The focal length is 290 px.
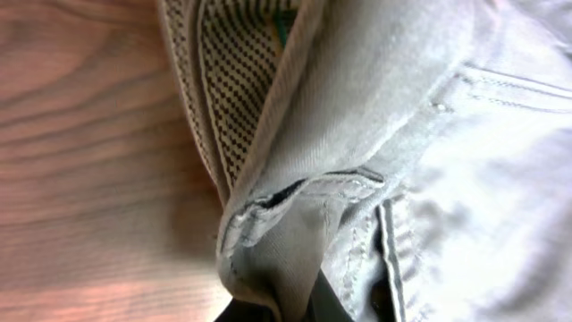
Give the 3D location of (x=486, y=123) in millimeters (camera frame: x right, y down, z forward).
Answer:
(123, -23, 178)

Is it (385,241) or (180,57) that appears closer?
(180,57)

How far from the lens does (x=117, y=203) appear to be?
0.136 metres

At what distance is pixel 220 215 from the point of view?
6.06 inches

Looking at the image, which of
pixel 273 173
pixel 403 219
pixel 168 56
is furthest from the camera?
pixel 403 219

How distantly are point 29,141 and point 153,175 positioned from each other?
48 mm

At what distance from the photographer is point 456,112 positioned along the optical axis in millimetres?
167

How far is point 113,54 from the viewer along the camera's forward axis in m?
0.111

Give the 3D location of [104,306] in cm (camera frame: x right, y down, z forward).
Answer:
(-10.0, 7.9, 15.7)

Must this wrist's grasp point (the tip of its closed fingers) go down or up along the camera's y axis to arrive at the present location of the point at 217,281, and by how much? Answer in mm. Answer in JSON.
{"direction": "down", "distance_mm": 37}

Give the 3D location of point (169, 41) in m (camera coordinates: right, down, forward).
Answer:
(-0.045, -0.046, 0.109)

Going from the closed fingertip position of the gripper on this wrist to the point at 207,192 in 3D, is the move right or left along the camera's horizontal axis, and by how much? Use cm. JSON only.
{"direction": "left", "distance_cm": 3.9}

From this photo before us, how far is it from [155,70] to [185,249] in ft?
0.307

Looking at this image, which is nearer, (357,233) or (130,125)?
(130,125)

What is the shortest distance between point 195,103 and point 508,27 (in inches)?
6.69

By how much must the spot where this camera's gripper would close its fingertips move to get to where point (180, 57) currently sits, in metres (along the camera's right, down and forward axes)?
(-0.040, -0.073, 0.015)

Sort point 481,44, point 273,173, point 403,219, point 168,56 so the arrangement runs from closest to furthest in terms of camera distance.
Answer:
point 273,173, point 168,56, point 481,44, point 403,219

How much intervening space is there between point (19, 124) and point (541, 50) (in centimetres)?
26.5

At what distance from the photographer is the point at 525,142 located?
196mm

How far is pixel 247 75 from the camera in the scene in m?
0.110

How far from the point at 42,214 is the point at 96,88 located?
6.4cm

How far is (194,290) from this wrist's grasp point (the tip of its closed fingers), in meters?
0.101

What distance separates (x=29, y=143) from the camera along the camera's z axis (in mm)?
115

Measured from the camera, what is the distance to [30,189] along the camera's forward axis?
0.122m

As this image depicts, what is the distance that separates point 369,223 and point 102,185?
14.7 cm

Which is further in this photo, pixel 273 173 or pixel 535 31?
pixel 535 31

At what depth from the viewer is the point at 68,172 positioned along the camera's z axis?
12.4 centimetres
